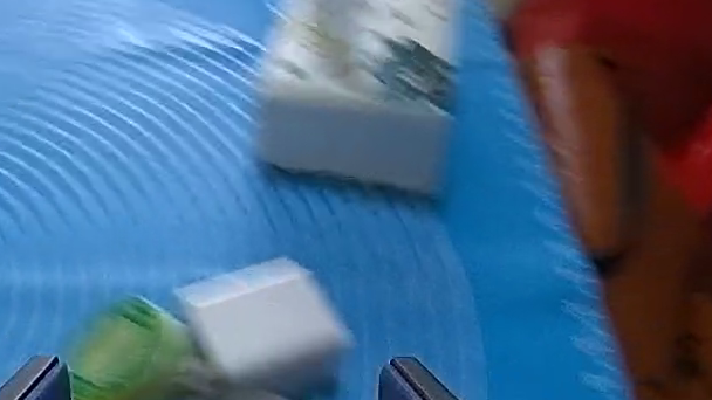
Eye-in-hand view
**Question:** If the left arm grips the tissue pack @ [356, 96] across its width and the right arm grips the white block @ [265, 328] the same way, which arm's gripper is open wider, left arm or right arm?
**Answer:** left arm

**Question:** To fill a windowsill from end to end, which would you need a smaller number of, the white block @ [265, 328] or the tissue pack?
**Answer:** the tissue pack

